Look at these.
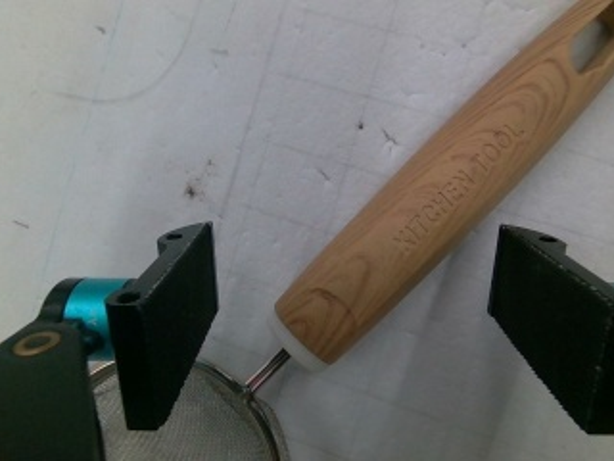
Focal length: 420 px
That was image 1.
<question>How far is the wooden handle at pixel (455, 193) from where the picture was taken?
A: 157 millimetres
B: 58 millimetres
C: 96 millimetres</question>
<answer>C</answer>
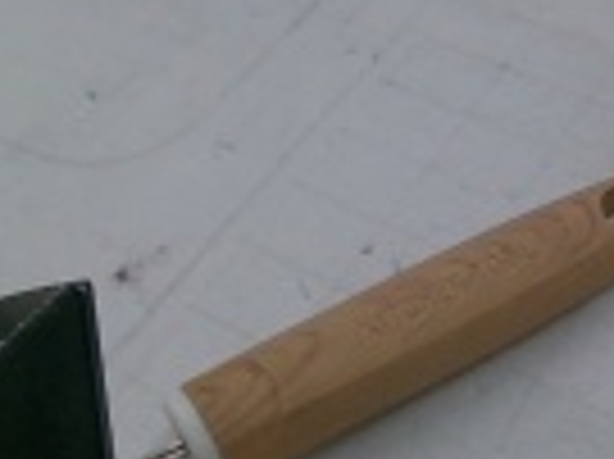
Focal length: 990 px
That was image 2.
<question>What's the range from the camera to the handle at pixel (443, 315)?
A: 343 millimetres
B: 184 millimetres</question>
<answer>B</answer>
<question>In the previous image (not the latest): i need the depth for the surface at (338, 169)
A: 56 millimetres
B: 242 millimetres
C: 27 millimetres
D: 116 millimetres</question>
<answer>D</answer>
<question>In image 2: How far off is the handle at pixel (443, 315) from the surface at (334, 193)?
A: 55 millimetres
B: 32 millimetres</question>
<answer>A</answer>
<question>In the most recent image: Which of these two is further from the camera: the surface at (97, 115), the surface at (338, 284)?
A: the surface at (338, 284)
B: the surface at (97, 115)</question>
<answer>B</answer>
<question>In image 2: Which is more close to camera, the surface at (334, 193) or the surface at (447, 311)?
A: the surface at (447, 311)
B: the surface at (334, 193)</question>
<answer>A</answer>
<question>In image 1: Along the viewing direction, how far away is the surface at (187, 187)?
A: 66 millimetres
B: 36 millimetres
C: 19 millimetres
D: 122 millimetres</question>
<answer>D</answer>
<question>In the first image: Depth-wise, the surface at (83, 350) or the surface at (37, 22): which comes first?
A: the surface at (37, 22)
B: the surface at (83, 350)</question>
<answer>B</answer>
